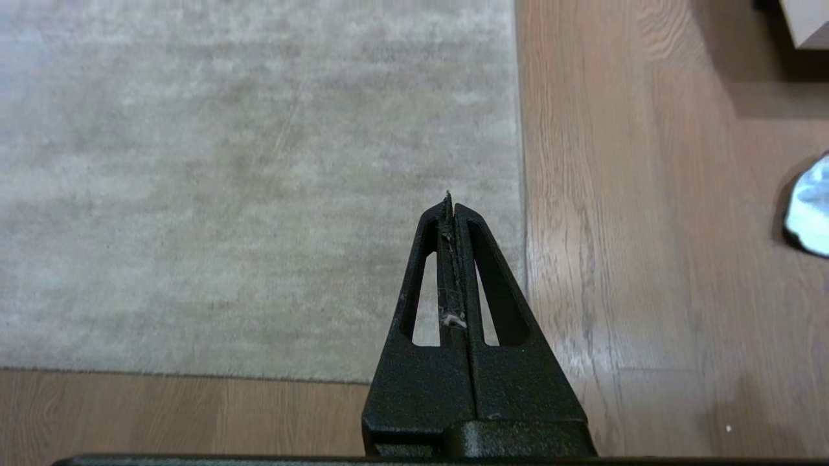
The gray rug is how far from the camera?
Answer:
roughly 77.8 cm
